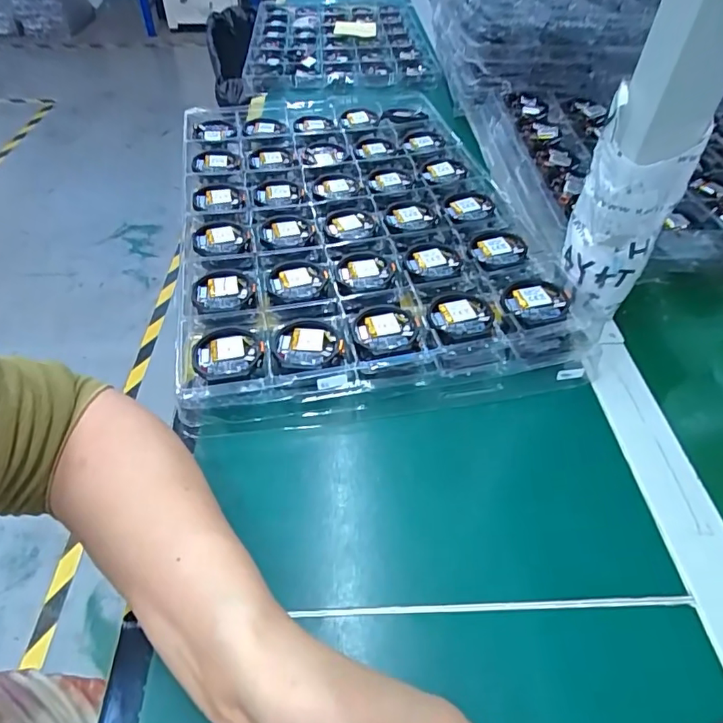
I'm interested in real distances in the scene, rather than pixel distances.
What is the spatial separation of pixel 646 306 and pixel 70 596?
109.7 cm

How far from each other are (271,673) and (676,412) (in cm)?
51.7

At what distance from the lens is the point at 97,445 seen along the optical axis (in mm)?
268

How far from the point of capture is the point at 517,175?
50.6 cm

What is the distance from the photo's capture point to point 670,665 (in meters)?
0.260

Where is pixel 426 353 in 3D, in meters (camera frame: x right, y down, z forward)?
(0.044, -0.006, 0.350)

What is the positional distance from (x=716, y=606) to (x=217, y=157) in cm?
55.2

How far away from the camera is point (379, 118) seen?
612 mm

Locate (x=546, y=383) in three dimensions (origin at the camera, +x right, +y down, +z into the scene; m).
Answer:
(0.132, 0.015, 0.365)

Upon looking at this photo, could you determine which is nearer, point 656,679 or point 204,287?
point 656,679

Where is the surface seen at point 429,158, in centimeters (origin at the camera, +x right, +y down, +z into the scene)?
(7.5, -22.5, 55.0)

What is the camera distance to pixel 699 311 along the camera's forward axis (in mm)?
496

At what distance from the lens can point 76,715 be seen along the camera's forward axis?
0.387 m

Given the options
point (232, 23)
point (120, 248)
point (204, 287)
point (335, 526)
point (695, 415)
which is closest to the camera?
point (335, 526)

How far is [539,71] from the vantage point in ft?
2.079

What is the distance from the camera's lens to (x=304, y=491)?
0.317m

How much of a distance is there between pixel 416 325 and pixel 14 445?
253 mm

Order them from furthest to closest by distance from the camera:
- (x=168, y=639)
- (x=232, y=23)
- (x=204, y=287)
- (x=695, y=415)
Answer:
(x=232, y=23) → (x=695, y=415) → (x=204, y=287) → (x=168, y=639)

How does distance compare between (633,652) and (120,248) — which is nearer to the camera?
(633,652)

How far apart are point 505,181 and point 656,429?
0.300 meters

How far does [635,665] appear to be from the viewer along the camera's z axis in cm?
26.0

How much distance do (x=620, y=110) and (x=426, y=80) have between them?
564 millimetres

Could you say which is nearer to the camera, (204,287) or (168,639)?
(168,639)
